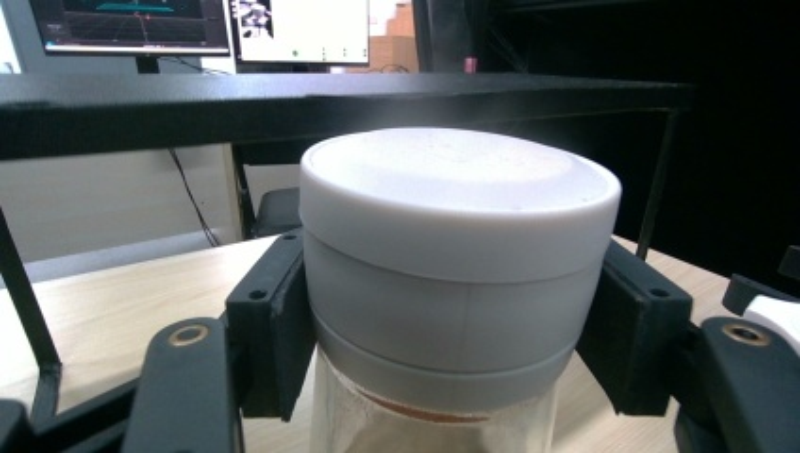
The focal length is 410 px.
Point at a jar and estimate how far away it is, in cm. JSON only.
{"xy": [459, 274], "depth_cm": 5.9}
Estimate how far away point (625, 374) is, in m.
0.07
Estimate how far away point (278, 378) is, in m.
0.07
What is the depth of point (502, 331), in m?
0.06
